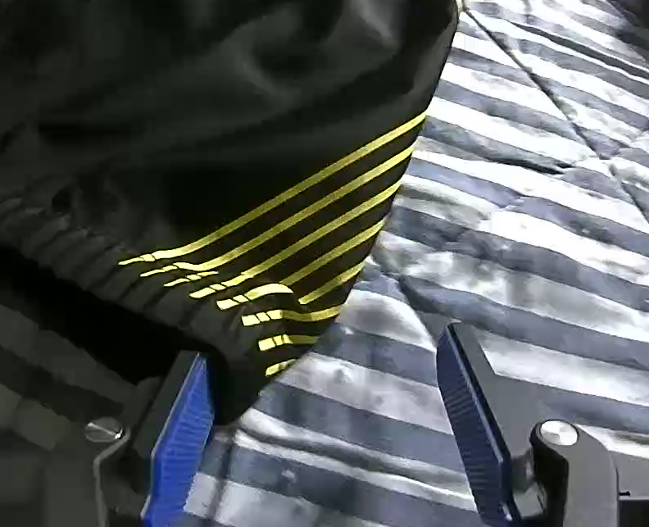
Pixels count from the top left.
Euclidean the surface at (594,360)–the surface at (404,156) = 0.09 m
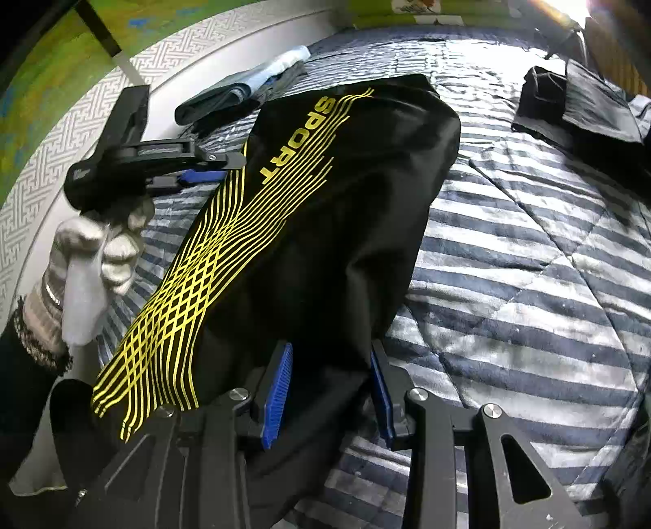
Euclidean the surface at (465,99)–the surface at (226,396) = 0.34 m
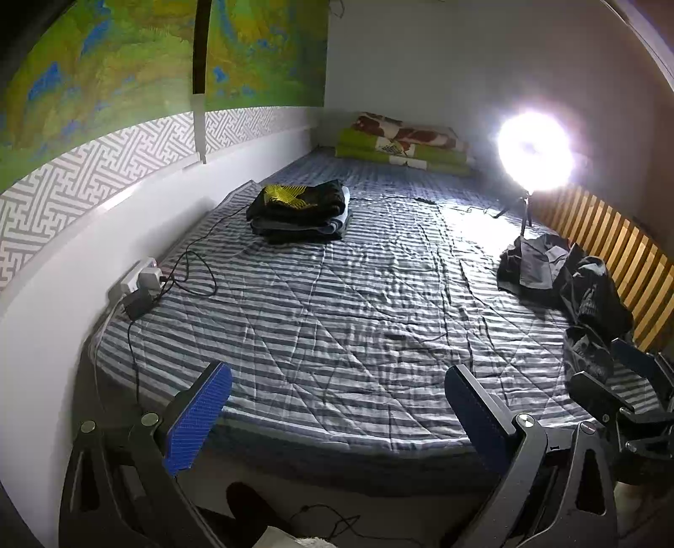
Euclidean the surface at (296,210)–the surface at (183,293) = 0.34 m
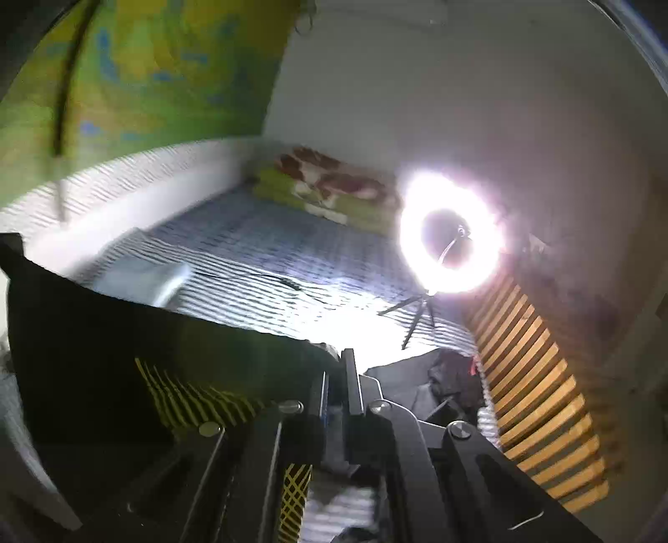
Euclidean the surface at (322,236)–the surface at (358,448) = 1.18 m
